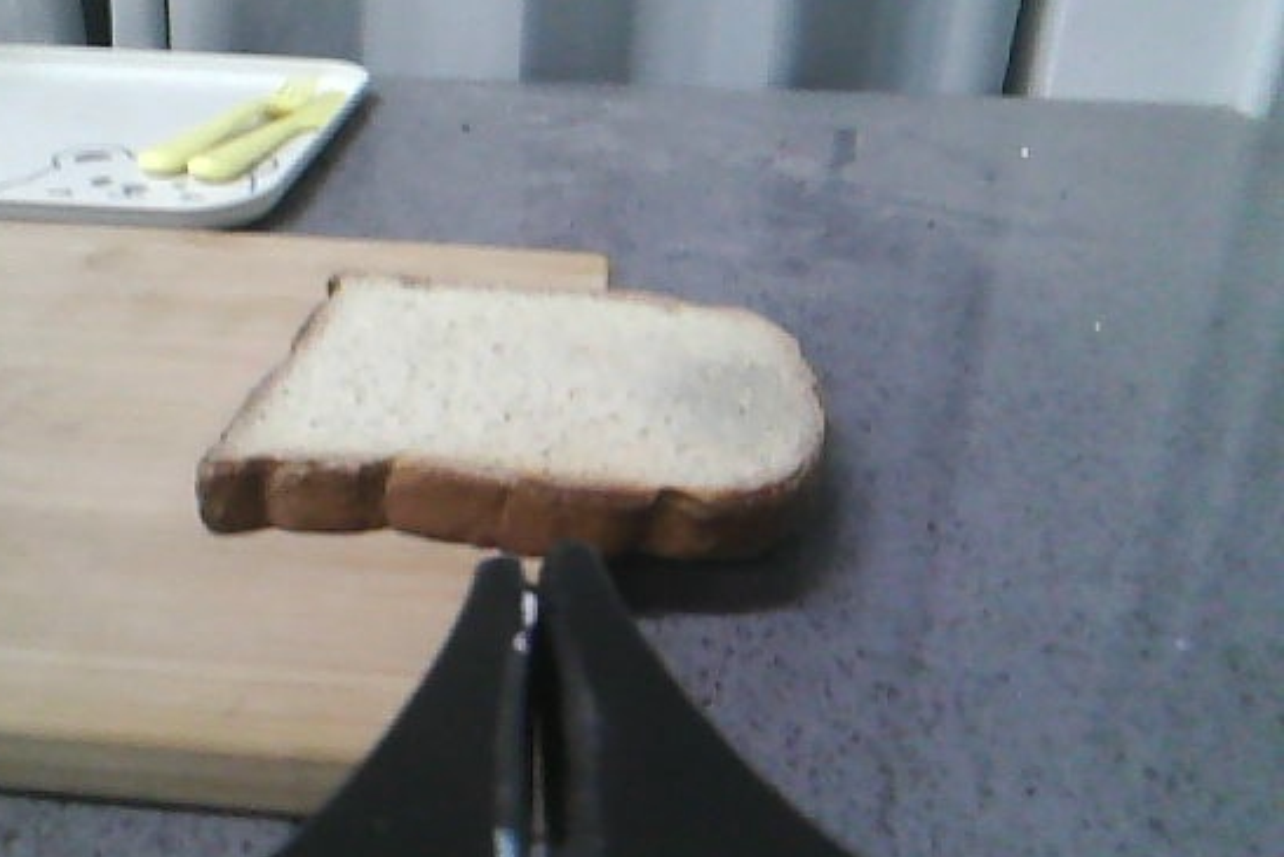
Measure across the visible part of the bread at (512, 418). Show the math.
Actual span ≈ 13.8 cm
Edges: (244, 402), (823, 438)
Apparent span = √((823 - 244)² + (438 - 402)²) = 580 px
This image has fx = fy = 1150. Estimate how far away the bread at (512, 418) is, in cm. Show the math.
Distance = focal length × actual span / apparent span = 1150 × 13.8 / 580 = 27.4 cm
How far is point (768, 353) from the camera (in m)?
0.309
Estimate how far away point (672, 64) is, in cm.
74.8
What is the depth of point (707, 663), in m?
0.248
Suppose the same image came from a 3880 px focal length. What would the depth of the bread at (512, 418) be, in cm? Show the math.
Distance = focal length × actual span / apparent span = 3880 × 13.8 / 580 = 92.3 cm
